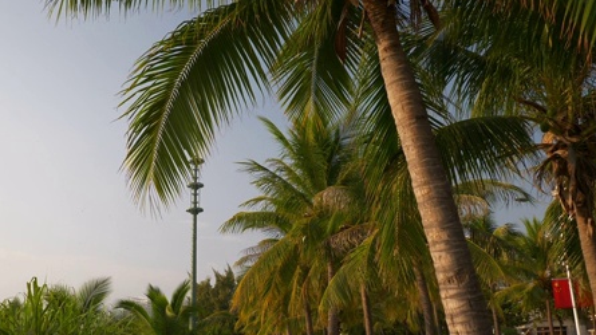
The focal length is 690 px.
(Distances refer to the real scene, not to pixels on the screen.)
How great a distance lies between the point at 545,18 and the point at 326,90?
333cm

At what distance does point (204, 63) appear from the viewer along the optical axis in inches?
293

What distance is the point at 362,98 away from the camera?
855cm

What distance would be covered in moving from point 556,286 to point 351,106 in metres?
29.9

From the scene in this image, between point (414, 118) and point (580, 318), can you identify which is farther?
point (580, 318)

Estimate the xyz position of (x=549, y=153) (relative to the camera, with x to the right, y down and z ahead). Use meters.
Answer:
(3.50, -0.19, 9.96)

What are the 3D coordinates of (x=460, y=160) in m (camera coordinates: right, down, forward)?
(1.88, -0.08, 8.25)

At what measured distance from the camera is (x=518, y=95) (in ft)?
31.8

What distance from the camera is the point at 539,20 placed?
283 inches

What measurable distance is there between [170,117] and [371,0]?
2.45 meters

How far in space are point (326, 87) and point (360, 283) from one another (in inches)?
337

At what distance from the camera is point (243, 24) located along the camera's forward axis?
7445mm

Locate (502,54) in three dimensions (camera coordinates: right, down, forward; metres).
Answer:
(2.48, -1.37, 8.67)

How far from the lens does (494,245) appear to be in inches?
946

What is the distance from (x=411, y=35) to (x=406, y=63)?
3542mm

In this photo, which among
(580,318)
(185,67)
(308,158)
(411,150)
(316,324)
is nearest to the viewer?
(411,150)

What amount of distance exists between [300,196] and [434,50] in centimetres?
1219

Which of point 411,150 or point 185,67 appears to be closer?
point 411,150

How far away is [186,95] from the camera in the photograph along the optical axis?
7.36m

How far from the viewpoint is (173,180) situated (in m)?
7.49

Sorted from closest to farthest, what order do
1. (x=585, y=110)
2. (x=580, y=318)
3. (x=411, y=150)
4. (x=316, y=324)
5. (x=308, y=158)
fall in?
(x=411, y=150) < (x=585, y=110) < (x=308, y=158) < (x=316, y=324) < (x=580, y=318)

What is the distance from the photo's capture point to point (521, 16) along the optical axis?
23.9 feet

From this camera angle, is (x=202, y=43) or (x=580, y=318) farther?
(x=580, y=318)
